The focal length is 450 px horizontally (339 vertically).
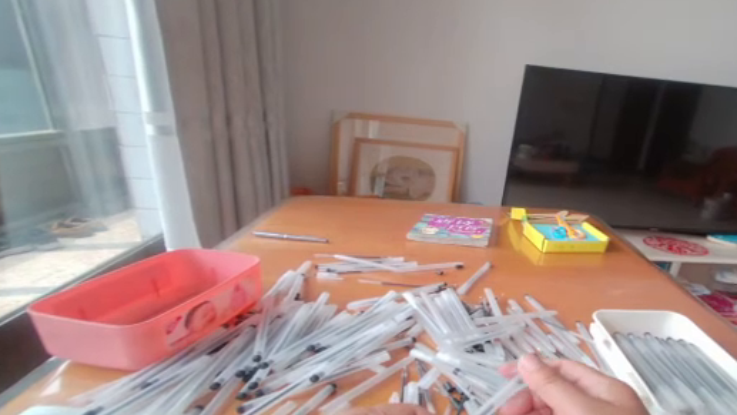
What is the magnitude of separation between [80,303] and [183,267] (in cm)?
12.9

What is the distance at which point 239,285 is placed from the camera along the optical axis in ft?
2.000

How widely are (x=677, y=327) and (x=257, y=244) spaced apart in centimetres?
73.8

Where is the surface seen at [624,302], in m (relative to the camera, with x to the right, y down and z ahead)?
(0.381, 0.190, 0.606)

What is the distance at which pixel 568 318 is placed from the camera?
0.565 meters

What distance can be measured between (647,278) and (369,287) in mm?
491

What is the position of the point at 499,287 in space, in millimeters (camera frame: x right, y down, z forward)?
(207, 169, 690)

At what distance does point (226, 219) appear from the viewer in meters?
1.345

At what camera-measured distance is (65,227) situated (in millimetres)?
3370

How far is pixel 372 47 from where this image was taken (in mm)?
1757

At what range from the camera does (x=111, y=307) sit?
633 millimetres

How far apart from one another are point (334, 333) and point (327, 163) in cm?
147.2

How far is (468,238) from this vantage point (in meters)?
0.908

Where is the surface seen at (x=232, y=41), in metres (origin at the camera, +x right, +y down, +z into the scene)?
(-0.288, -0.498, 1.183)

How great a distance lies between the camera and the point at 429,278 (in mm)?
736

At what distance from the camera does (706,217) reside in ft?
13.140
